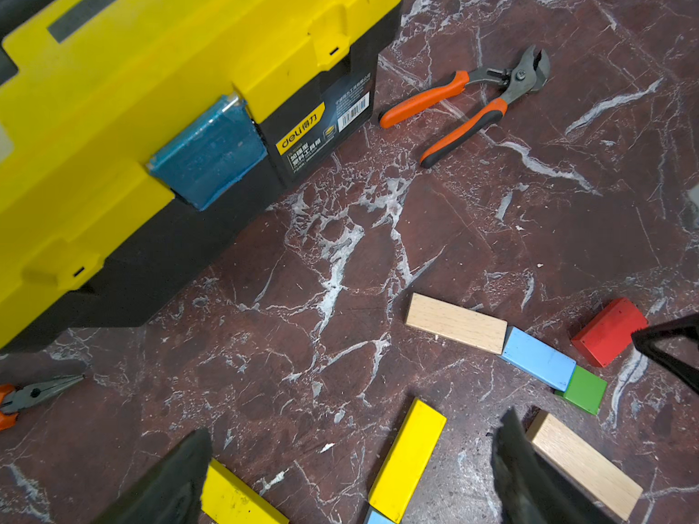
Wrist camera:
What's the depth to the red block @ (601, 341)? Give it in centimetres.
27.9 centimetres
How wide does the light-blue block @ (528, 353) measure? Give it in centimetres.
3.0 centimetres
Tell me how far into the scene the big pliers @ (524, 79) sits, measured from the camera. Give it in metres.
0.337 metres
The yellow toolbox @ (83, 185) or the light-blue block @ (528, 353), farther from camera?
The light-blue block
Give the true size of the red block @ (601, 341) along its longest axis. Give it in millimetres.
65 millimetres
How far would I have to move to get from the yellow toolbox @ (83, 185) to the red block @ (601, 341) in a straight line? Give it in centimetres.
40.1 centimetres
